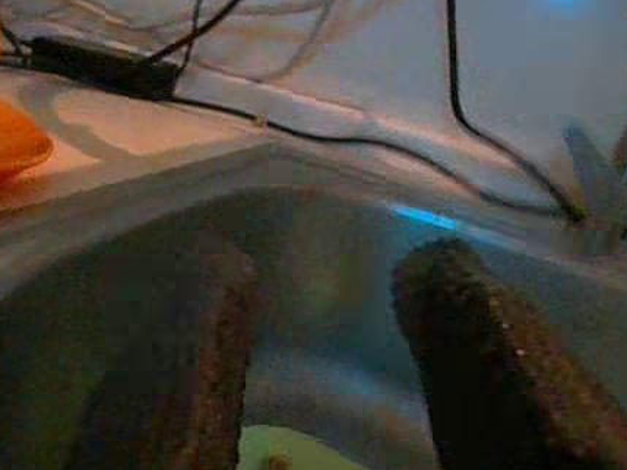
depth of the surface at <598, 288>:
15.7 in.
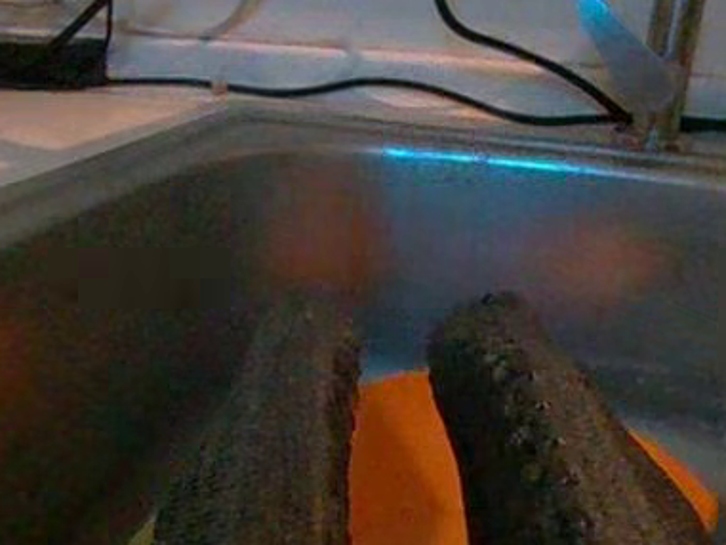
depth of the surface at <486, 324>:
3.5 in.
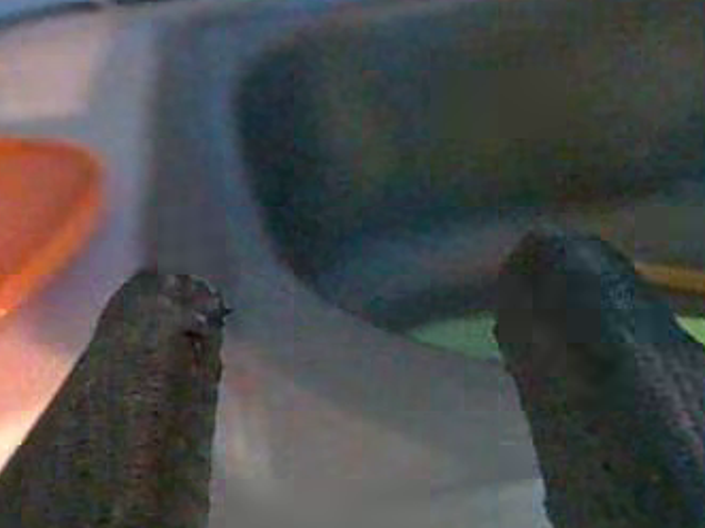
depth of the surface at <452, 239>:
20.7 in.
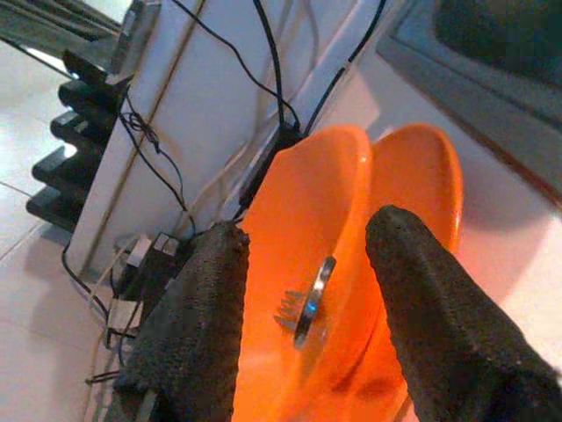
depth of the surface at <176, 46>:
17.3 in.
